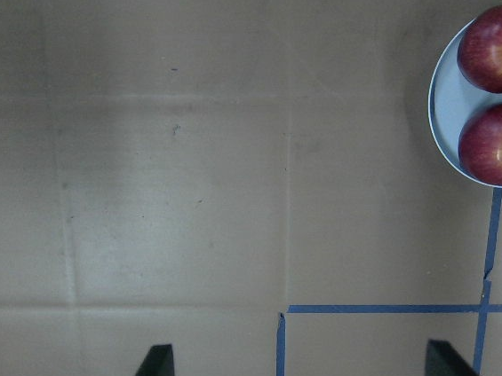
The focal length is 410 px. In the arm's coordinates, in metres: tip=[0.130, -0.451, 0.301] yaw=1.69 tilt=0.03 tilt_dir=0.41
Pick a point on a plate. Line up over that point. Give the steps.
Plate: at (455, 99)
Where the gripper would land: (277, 221)
Error right in the picture ~ 0.188 m
Error up in the picture ~ 0.128 m
Picture right, in the arm's axes = (cos(yaw), sin(yaw)) = (cos(1.69), sin(1.69)) = (-0.119, 0.993)
Picture up, in the arm's axes = (-sin(yaw), cos(yaw)) = (-0.993, -0.119)
Move = error right * picture right + error up * picture up = 0.188 * (-0.119, 0.993) + 0.128 * (-0.993, -0.119) = (-0.149, 0.171) m
Goal = tip + move = (0.130, -0.451) + (-0.149, 0.171) = (-0.019, -0.280) m
Length of the move = sqrt((-0.149)**2 + 0.171**2) = 0.227 m
Lined up before the move (within 0.02 m)? 0.227 >= 0.02, so no
